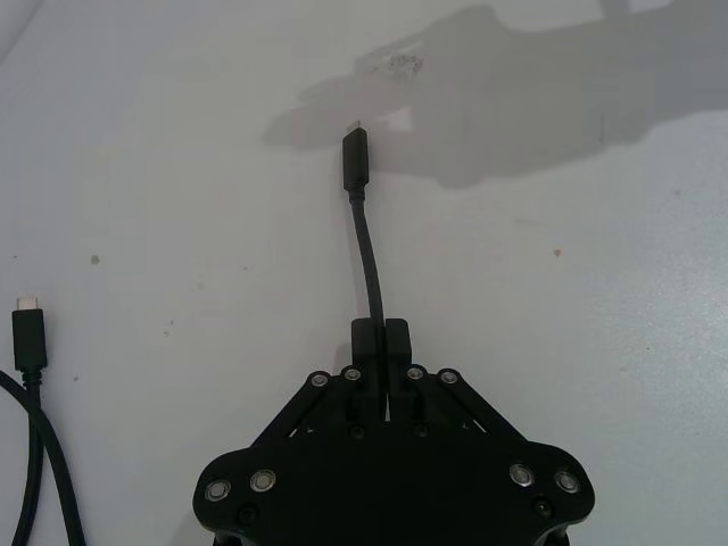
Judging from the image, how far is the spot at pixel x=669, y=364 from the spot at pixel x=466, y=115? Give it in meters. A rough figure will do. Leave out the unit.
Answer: 0.13
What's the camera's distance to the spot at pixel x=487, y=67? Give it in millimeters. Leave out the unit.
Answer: 221
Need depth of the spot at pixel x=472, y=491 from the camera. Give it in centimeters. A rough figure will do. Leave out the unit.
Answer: 10
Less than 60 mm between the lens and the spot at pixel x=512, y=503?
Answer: No
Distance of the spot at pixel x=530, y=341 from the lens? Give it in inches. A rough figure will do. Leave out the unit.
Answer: 6
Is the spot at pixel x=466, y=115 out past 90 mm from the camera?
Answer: Yes
